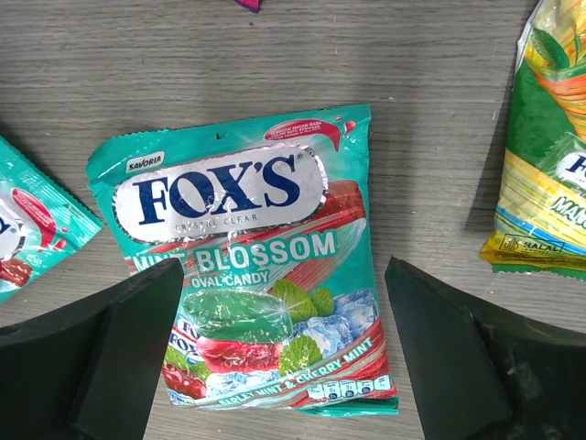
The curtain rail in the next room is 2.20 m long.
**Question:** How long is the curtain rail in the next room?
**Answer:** 2.20 m

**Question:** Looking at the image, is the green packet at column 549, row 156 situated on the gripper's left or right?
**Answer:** right

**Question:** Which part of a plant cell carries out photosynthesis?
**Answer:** The chloroplast

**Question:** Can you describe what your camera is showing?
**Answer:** Several candy packets lie on a grey wood-grain surface, with a teal Fox's bag near the middle between two dark gripper fingers.

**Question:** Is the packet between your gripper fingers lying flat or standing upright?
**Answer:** It is lying flat on the surface.

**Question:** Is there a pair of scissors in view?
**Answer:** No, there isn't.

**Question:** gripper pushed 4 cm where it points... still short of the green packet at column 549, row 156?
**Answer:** no

